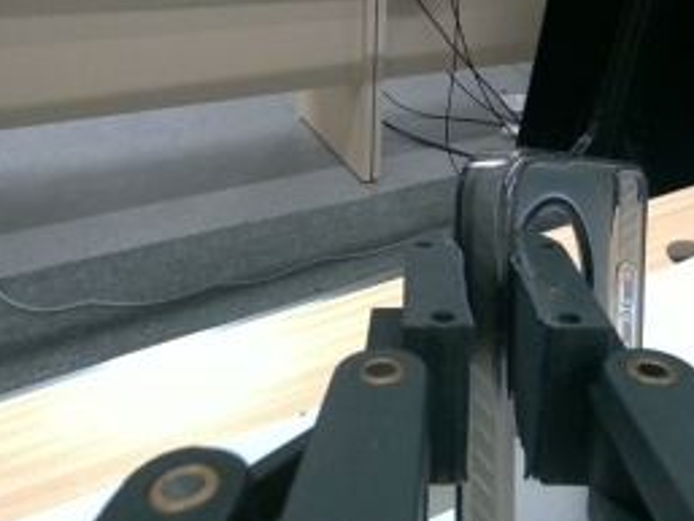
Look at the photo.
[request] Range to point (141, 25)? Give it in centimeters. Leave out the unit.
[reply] 136.2
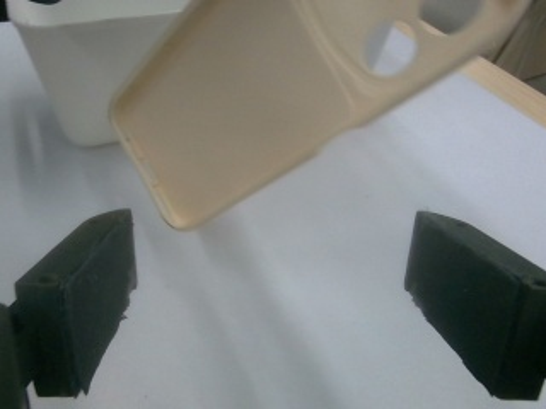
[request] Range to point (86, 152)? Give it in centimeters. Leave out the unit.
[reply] 25.8
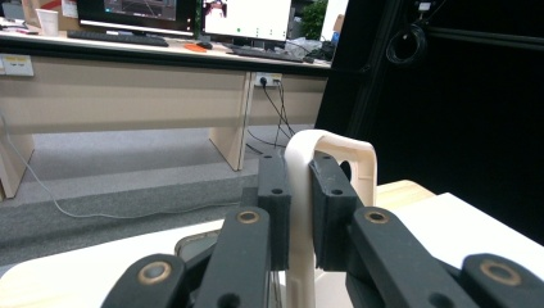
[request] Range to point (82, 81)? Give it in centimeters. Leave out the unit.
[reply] 127.9
